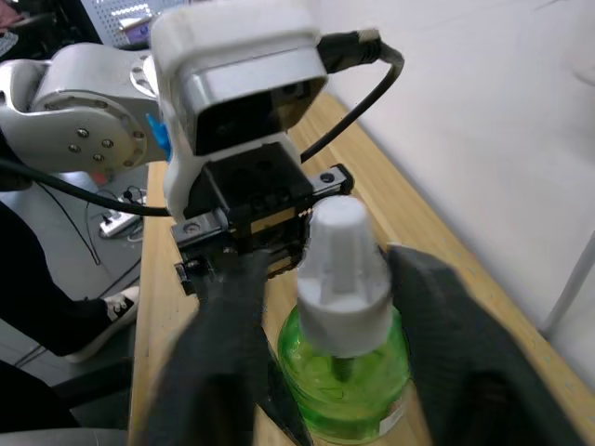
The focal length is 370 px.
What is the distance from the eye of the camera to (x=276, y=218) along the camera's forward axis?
135 mm

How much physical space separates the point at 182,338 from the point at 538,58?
0.25 m

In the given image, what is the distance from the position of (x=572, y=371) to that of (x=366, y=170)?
0.26 m

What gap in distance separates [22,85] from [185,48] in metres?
0.15

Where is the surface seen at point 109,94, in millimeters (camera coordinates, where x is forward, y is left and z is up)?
(179, 94, 65)

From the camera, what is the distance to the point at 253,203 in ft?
0.43

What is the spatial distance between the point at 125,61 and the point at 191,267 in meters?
0.13

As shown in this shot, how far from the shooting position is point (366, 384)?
0.11 m

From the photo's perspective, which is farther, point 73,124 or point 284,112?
point 73,124

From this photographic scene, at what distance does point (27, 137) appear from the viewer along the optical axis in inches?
7.25

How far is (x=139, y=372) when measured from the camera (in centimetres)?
29.1

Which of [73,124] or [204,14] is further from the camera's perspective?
[73,124]

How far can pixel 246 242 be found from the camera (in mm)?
139

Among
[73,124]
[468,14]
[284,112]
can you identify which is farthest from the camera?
[468,14]

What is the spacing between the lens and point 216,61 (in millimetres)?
93

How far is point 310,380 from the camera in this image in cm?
11.1

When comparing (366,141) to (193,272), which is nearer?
(193,272)

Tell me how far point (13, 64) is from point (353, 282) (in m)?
0.21

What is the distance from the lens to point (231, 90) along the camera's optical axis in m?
0.09

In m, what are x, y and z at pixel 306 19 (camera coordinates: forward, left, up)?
(0.100, -0.002, 0.057)

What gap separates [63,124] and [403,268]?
7.26 inches

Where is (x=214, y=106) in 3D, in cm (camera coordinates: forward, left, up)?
(9.5, 2.2, 3.1)

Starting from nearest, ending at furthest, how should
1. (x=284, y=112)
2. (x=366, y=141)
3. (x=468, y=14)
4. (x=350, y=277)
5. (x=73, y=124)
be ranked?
(x=350, y=277) → (x=284, y=112) → (x=73, y=124) → (x=468, y=14) → (x=366, y=141)
